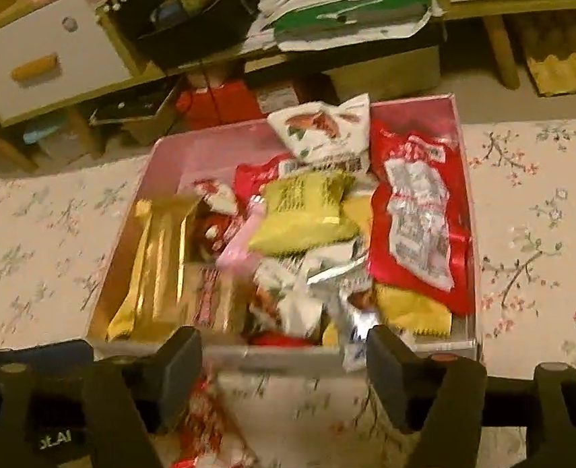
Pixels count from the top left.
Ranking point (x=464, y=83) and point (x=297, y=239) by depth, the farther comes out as point (x=464, y=83).
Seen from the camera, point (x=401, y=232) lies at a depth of 27.2 cm.
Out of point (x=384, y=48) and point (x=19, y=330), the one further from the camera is point (x=384, y=48).
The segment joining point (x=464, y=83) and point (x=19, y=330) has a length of 81.1 cm.
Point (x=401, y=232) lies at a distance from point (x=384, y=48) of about 52.4 cm.
